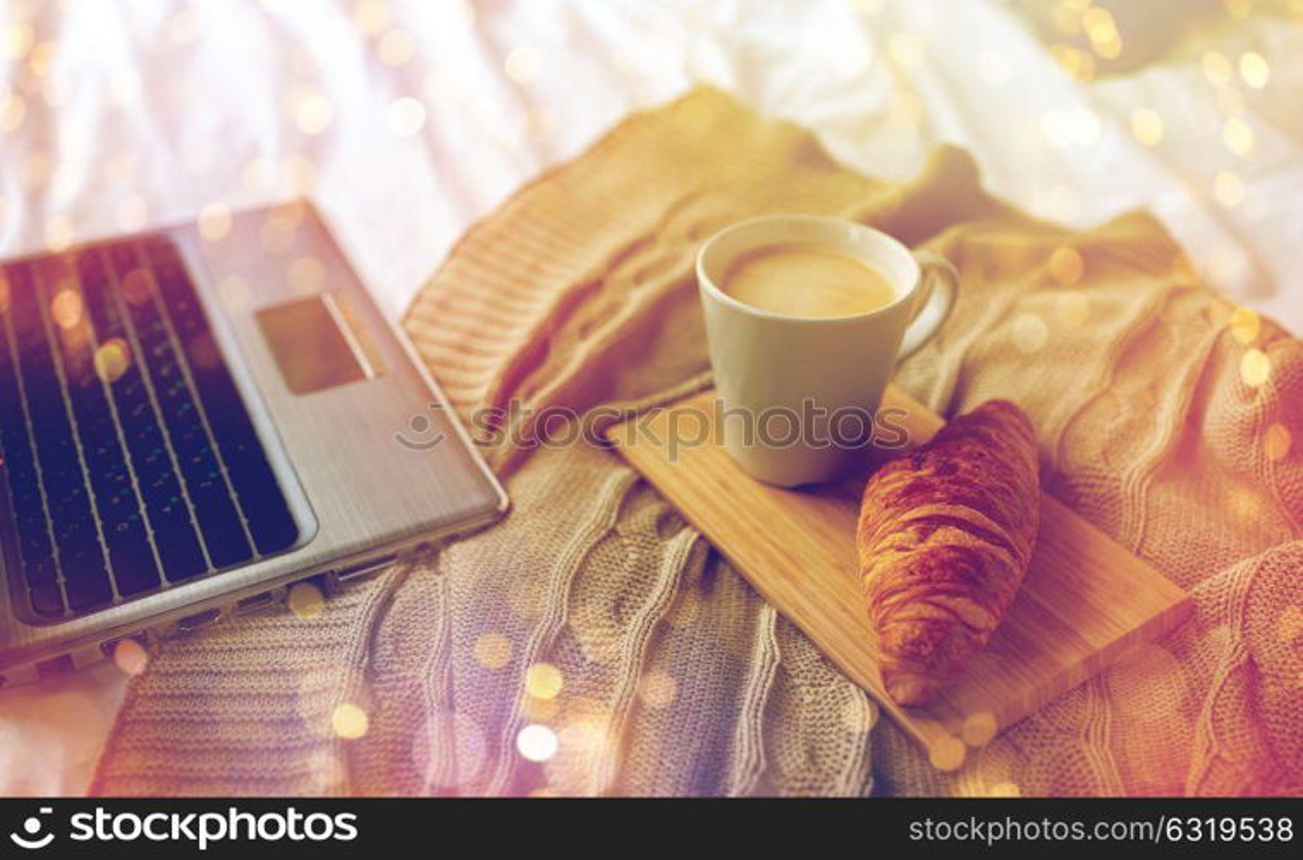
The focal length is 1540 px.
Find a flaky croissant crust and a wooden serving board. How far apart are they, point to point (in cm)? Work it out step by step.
Flaky croissant crust: at (949, 546), depth ~ 57.4 cm
Wooden serving board: at (829, 594), depth ~ 62.1 cm
Offset in the image plane ~ 4.6 cm
Depth offset = 62.1 - 57.4 = 4.7 cm
Total distance = sqrt(offset in the image plane**2 + depth offset**2) = sqrt(4.6**2 + 4.7**2) = 6.6 cm
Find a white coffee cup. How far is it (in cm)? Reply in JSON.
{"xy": [813, 353], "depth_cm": 62.5}
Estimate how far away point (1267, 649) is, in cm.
59.6
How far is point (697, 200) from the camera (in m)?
0.881
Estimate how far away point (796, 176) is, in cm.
89.1
